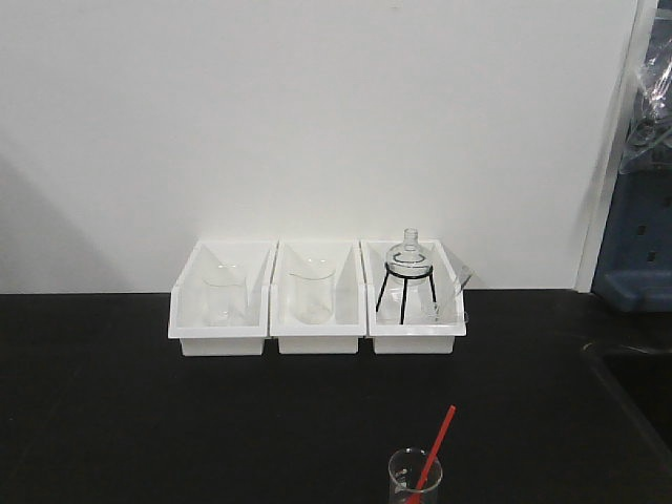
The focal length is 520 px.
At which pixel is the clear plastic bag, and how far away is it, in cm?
(647, 148), 84.2 cm
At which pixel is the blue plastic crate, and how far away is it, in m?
(633, 272), 1.006 m
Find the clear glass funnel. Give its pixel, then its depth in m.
(450, 277), 0.885 m
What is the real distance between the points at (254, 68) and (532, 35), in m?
0.471
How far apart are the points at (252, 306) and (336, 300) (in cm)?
16.1
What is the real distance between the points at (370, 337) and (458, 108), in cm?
42.9
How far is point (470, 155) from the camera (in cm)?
94.3
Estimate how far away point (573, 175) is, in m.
0.969
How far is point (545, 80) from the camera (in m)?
0.898
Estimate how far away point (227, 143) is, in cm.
92.3
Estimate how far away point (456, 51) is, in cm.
87.4
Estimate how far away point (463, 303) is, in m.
0.827
